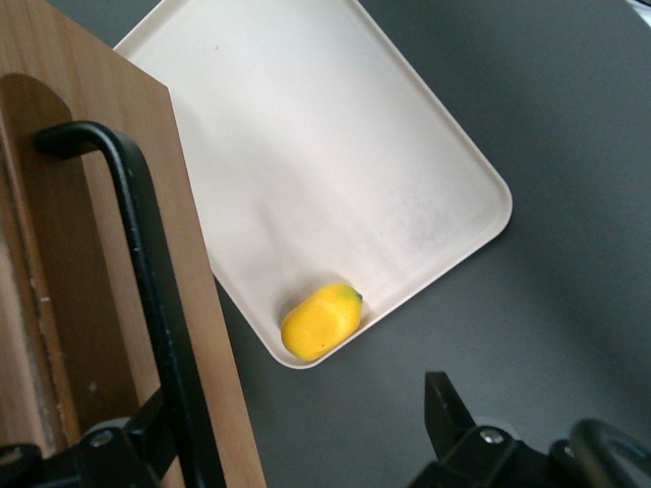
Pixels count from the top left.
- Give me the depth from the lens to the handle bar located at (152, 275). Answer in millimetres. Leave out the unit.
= 115
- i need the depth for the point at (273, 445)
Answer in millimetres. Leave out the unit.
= 398
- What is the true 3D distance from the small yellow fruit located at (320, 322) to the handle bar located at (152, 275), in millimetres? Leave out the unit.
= 232
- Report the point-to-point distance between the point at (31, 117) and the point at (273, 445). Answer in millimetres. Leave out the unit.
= 368
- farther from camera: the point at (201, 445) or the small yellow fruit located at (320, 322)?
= small yellow fruit located at (320, 322)
